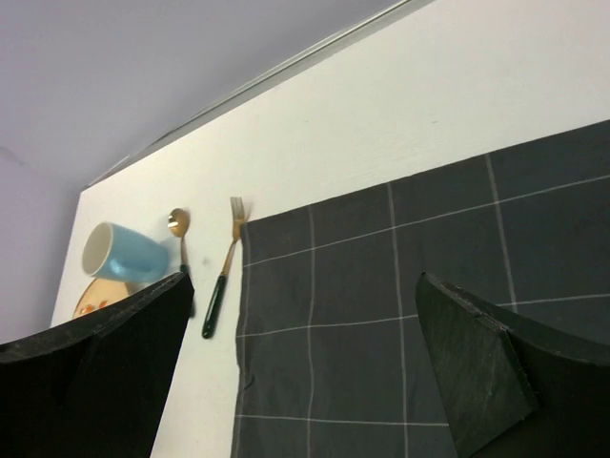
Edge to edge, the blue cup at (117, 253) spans 2.9 inches.
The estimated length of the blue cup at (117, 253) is 4.8 inches.
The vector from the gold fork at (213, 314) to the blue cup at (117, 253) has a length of 6.3 inches.
